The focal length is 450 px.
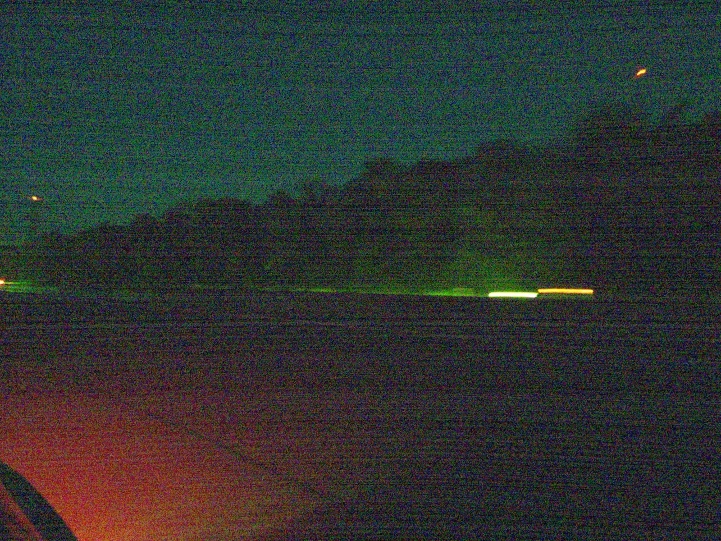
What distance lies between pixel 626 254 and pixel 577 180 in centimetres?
609

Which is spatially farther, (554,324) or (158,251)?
(158,251)

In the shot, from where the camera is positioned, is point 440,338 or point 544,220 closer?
point 440,338

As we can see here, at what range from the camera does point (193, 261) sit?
66.3 m

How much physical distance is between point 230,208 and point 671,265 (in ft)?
202

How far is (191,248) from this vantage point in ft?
234

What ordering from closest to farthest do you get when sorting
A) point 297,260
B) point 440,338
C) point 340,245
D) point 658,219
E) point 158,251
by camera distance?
point 440,338 < point 658,219 < point 340,245 < point 297,260 < point 158,251

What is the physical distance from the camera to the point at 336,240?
4704 centimetres

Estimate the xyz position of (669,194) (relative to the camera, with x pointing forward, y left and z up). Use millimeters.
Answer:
(25865, -18392, 4358)

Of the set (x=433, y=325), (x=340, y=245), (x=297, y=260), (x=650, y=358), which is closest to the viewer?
(x=650, y=358)

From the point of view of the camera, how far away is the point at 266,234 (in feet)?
185

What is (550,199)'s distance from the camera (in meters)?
30.8

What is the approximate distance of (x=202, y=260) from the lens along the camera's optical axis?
217 ft

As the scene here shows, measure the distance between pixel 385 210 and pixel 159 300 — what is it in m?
24.3

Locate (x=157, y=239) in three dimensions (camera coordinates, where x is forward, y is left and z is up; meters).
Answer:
(78.28, 34.46, 5.18)

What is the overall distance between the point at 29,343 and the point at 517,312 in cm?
1154

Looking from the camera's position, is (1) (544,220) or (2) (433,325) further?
(1) (544,220)

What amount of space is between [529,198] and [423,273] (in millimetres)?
11394

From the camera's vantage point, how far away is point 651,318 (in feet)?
30.0

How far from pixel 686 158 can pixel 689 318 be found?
898 inches

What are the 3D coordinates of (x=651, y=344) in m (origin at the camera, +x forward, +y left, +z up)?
(8.58, -5.72, -1.41)

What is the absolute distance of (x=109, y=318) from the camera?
16.6 metres

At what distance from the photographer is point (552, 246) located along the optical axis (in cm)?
3137
